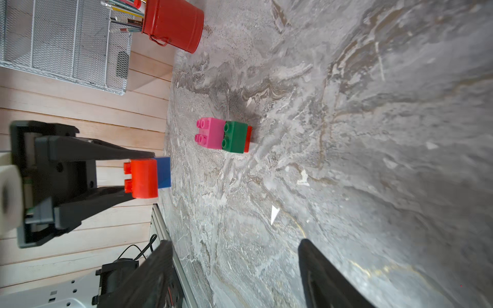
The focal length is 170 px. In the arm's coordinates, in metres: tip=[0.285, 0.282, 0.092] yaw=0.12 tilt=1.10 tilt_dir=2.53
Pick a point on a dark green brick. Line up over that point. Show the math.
Dark green brick: at (236, 137)
Where the gripper would land: (318, 230)
Gap right in the image: about -0.072 m
Gap up in the image: about 0.082 m
Image right, in the arm's axes = (cos(yaw), sin(yaw)) = (cos(0.12), sin(0.12)) = (0.993, 0.120)
Image up, in the arm's axes = (-sin(yaw), cos(yaw)) = (-0.120, 0.993)
Move = gap right * image right + gap up * image up = -0.072 * (0.993, 0.120) + 0.082 * (-0.120, 0.993) = (-0.081, 0.073) m
Goal = tip + move = (0.285, 0.282) + (-0.081, 0.073) = (0.204, 0.355) m
Length of the move = sqrt((-0.081)^2 + 0.073^2) = 0.109 m
Lined up before moving (within 0.02 m)? 0.109 >= 0.02, so no
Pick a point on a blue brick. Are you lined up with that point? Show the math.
Blue brick: at (163, 172)
Where the gripper would land: (318, 230)
Gap right in the image: about -0.103 m
Gap up in the image: about 0.045 m
Image right, in the arm's axes = (cos(yaw), sin(yaw)) = (cos(0.12), sin(0.12)) = (0.993, 0.120)
Image up, in the arm's axes = (-sin(yaw), cos(yaw)) = (-0.120, 0.993)
Move = gap right * image right + gap up * image up = -0.103 * (0.993, 0.120) + 0.045 * (-0.120, 0.993) = (-0.108, 0.032) m
Goal = tip + move = (0.285, 0.282) + (-0.108, 0.032) = (0.177, 0.314) m
Length of the move = sqrt((-0.108)^2 + 0.032^2) = 0.113 m
Lined up (within 0.02 m)? 0.113 >= 0.02, so no
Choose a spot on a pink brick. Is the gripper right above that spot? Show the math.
Pink brick: at (211, 133)
Where the gripper would land: (318, 230)
Gap right in the image: about -0.084 m
Gap up in the image: about 0.086 m
Image right, in the arm's axes = (cos(yaw), sin(yaw)) = (cos(0.12), sin(0.12)) = (0.993, 0.120)
Image up, in the arm's axes = (-sin(yaw), cos(yaw)) = (-0.120, 0.993)
Move = gap right * image right + gap up * image up = -0.084 * (0.993, 0.120) + 0.086 * (-0.120, 0.993) = (-0.094, 0.075) m
Goal = tip + move = (0.285, 0.282) + (-0.094, 0.075) = (0.191, 0.357) m
Length of the move = sqrt((-0.094)^2 + 0.075^2) = 0.120 m
Lined up (within 0.02 m)? 0.120 >= 0.02, so no
